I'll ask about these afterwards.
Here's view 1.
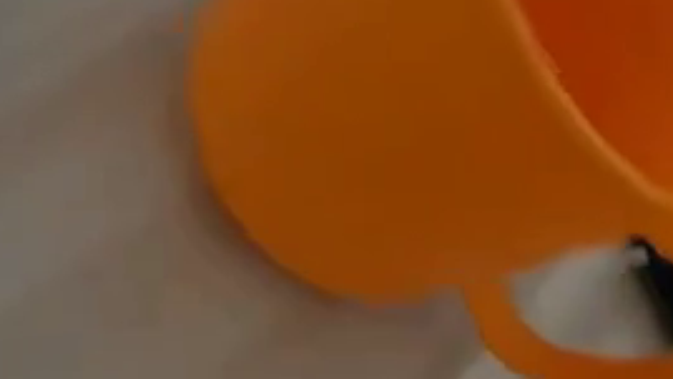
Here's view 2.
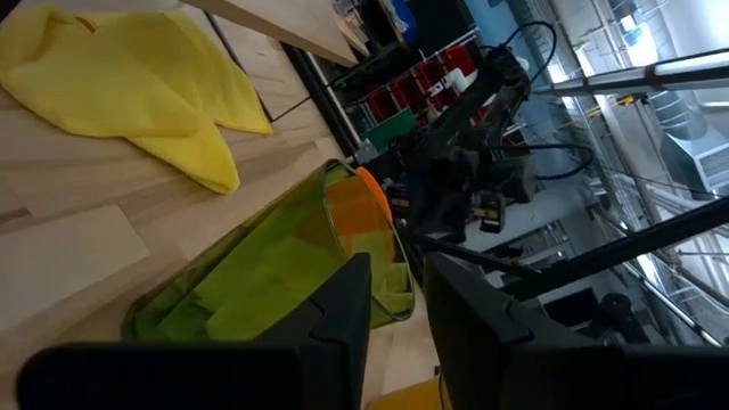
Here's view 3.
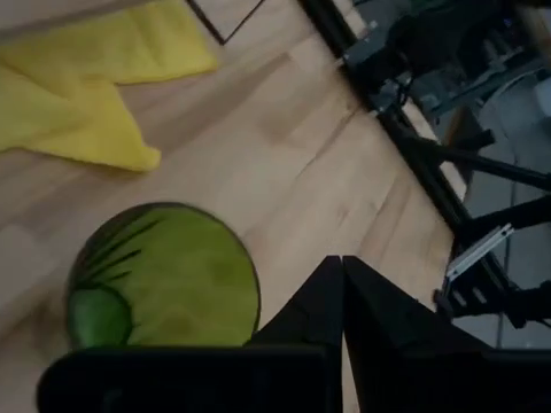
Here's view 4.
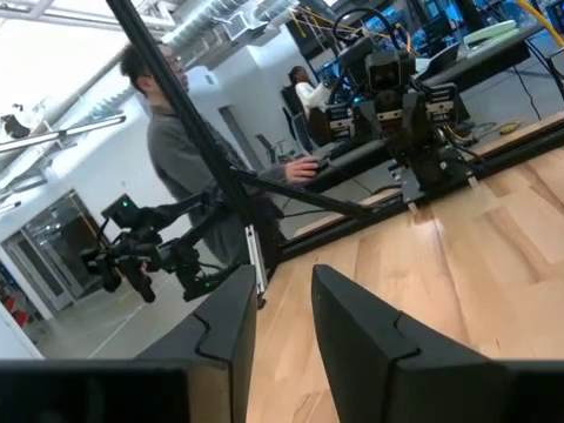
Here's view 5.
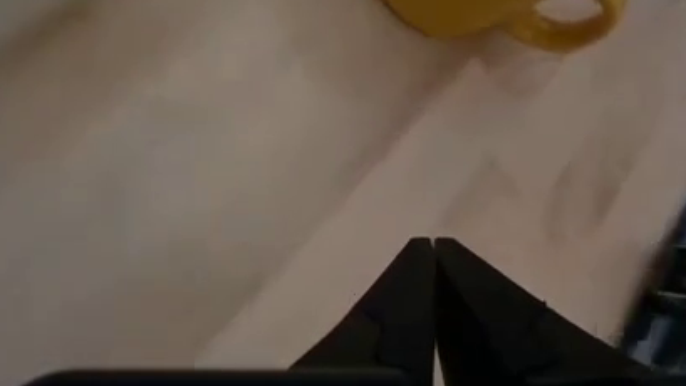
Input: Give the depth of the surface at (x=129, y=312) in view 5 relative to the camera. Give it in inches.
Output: 9.1
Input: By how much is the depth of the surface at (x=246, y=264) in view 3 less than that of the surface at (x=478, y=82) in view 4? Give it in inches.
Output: 32.5
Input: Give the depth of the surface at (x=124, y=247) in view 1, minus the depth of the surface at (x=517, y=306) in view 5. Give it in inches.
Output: 3.3
